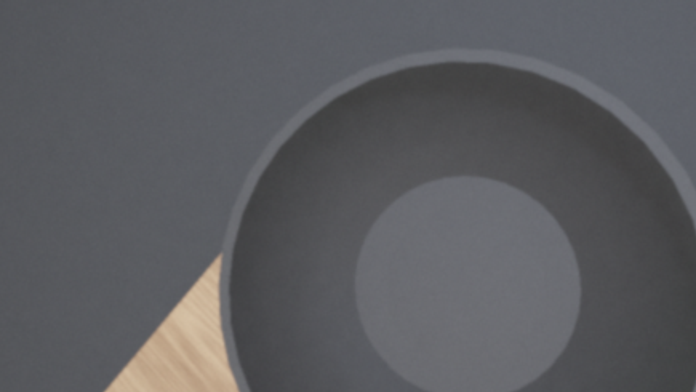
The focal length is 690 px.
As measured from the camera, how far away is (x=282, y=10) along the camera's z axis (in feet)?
0.716

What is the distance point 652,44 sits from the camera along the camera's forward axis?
0.188 metres

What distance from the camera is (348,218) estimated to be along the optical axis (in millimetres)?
199

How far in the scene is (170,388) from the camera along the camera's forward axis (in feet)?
0.723

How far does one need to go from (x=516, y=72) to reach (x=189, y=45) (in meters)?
0.114

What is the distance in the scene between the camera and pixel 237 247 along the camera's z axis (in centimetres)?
17.6

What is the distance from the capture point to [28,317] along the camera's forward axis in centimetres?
23.8

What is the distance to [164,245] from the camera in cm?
22.5

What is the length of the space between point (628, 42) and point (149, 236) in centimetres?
15.6

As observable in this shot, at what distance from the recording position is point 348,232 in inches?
7.85

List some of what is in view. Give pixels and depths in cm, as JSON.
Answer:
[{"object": "bowl", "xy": [469, 288], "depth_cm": 19.2}]

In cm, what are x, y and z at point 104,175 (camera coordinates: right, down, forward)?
(-8.3, -0.7, 23.2)

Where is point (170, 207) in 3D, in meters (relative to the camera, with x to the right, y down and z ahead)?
(-0.058, 0.004, 0.225)
